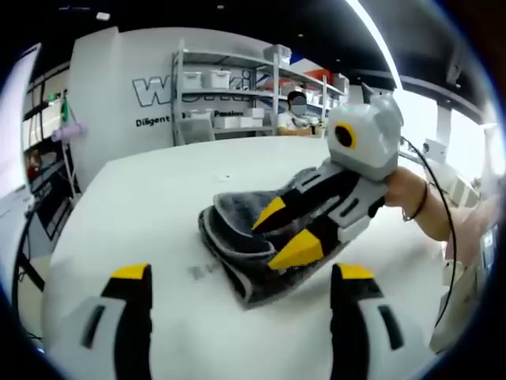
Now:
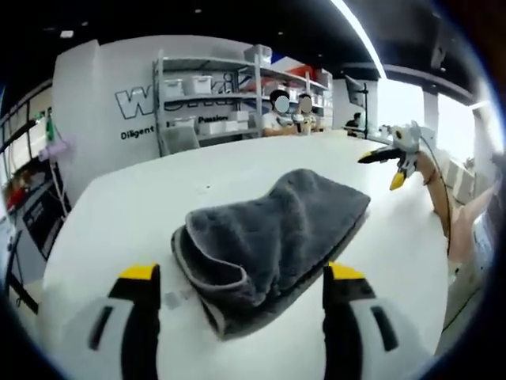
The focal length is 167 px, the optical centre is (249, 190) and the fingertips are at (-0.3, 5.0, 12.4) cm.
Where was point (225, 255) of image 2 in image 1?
[252, 232]
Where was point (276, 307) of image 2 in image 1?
[293, 281]
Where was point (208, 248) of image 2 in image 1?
[236, 225]
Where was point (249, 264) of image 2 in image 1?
[275, 240]
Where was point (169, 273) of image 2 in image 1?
[194, 249]
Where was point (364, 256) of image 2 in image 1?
[370, 251]
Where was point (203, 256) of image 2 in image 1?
[233, 231]
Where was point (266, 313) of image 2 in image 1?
[285, 286]
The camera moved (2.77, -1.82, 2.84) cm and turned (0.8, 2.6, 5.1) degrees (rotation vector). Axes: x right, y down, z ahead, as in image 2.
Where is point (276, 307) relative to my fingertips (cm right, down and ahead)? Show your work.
Same point in image 1: (293, 281)
Lens distortion: too large to triangulate
Depth ≈ 14.3 cm
Right of the camera ≈ 2.9 cm
Down from the camera ≈ 12.4 cm
From the fingertips = (right, down, depth) - fingertips = (2.9, 12.4, 14.3) - (-0.3, 5.0, 12.4) = (3.2, 7.4, 1.9) cm
Between the fingers? no
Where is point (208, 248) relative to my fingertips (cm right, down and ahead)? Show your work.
Same point in image 1: (236, 225)
Lens distortion: too large to triangulate
Depth ≈ 19.6 cm
Right of the camera ≈ -5.1 cm
Down from the camera ≈ 7.2 cm
From the fingertips = (right, down, depth) - fingertips = (-5.1, 7.2, 19.6) - (-0.3, 5.0, 12.4) = (-4.8, 2.2, 7.2) cm
Between the fingers? no
